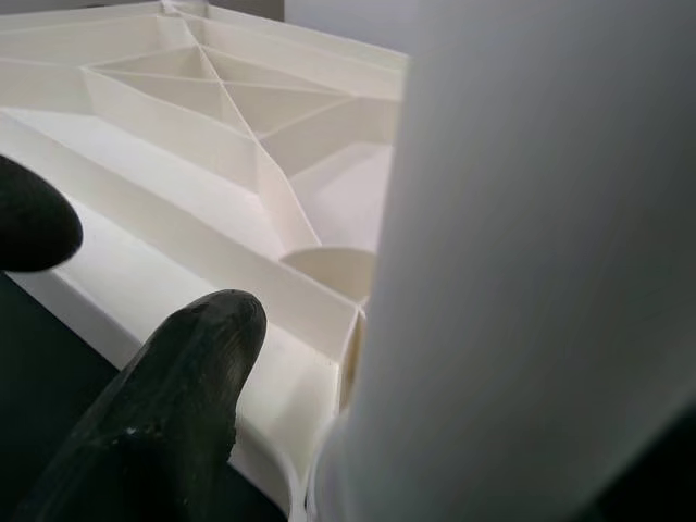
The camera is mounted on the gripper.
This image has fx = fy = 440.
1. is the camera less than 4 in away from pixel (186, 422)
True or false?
true
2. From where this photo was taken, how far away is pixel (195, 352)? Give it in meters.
Close to 0.069 m.
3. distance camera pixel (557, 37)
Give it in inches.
I'd estimate 3.0 in.
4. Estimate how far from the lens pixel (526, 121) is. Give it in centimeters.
Approximately 7.7 cm.
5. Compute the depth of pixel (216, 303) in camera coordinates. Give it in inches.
The depth is 3.3 in.
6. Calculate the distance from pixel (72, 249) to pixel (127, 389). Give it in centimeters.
Around 3.9 cm, point to point.
